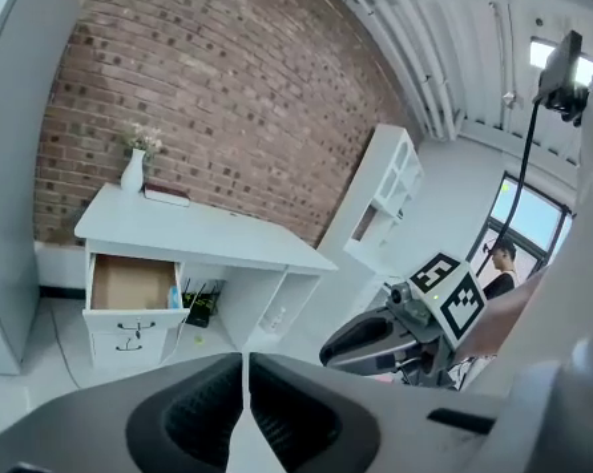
How far is the surface at column 271, row 164 from the surface at column 104, row 243? I need it in centimetres. A rough figure will do.
approx 121cm
Between the surface at column 418, row 363 and the surface at column 104, row 243, what's closest to the camera?
The surface at column 418, row 363 is in front.
Give the depth of the surface at column 87, row 130 relative to the camera. I need it in centimetres. A rough figure will do.
Around 59cm.
how far away is the surface at column 77, row 253 from the camera in this shot
I need it in centimetres. A rough figure will do.
Maybe 72cm.
Distance between the surface at column 112, row 117 and the surface at column 418, row 363 please
I need it in centimetres. A rough figure will do.
Approximately 135cm.
Please report the distance between the lens and the surface at column 112, row 117. I need it in centimetres. A rough figure will do.
Roughly 65cm from the viewpoint.
